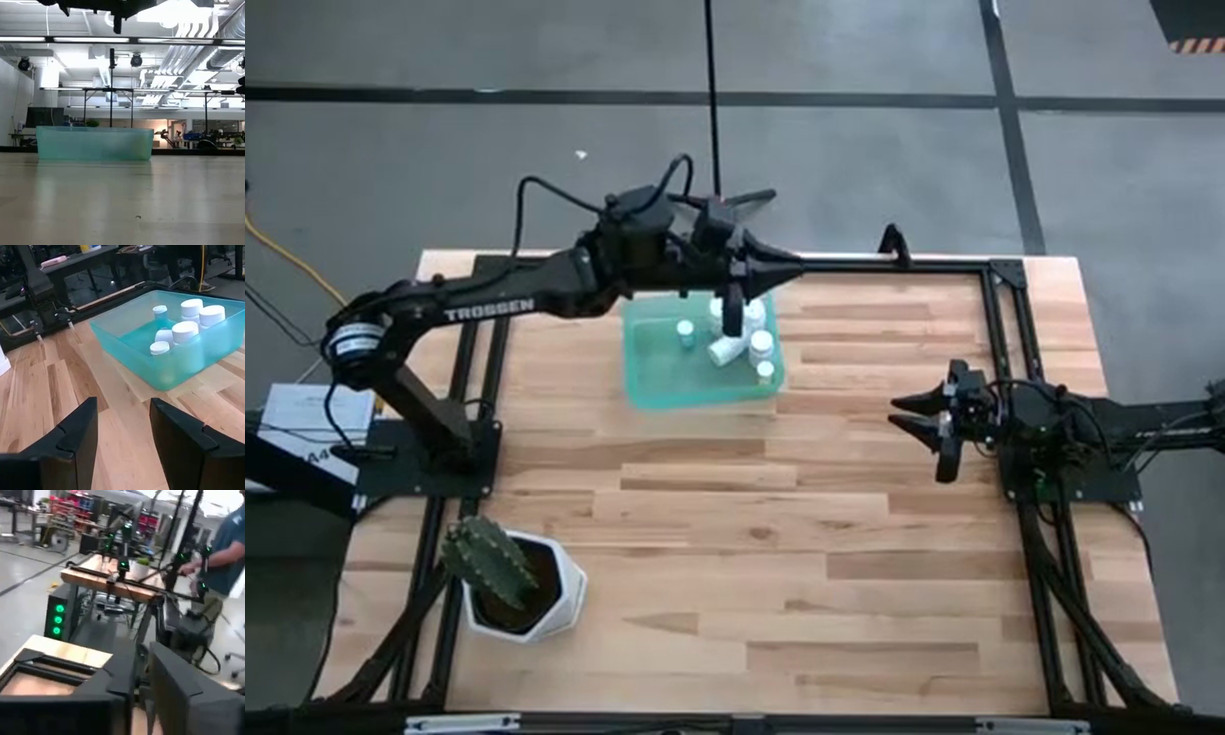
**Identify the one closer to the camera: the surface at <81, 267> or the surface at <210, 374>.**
the surface at <210, 374>

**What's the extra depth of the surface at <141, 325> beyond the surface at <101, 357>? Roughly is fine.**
~0.08 m

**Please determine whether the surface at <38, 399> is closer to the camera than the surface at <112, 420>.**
no

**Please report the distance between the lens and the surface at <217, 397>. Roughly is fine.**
~0.30 m

